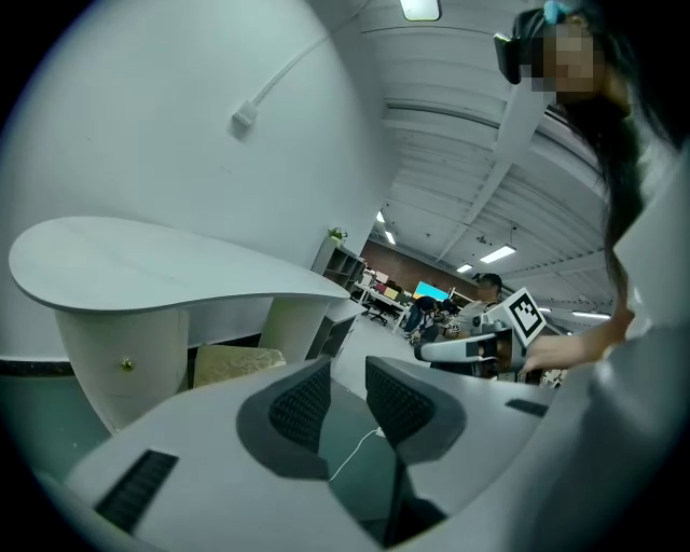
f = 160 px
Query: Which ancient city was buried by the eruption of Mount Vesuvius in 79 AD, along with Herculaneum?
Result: The city of Pompeii was buried by the eruption of Mount Vesuvius in 79 AD.
Query: Measure the surface at (299,133) to the surface at (331,177), straight line. Round it.
Result: roughly 44 cm
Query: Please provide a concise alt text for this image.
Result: A wide-angle view past a gripper's dark jaws shows a curved white table beside a pale wall, with a person at the right and desks in the background.
Query: Work out how far the surface at (445,217) is from the point located at (232,364). Round it.
Result: roughly 359 cm
Query: nearer the camera? the point located at (232,364) or the surface at (445,217)
Result: the point located at (232,364)
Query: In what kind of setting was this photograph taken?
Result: The photograph was taken indoors, in what appears to be an office or workshop space with a high ceiling.
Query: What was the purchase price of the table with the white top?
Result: The price of the table cannot be determined from the photograph.
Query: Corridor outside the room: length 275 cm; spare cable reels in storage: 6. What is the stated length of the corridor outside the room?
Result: The stated length of the corridor is 275 cm.
Query: What's the z-distance of the surface at (331,177) from the camera? Round it.
Result: roughly 114 cm
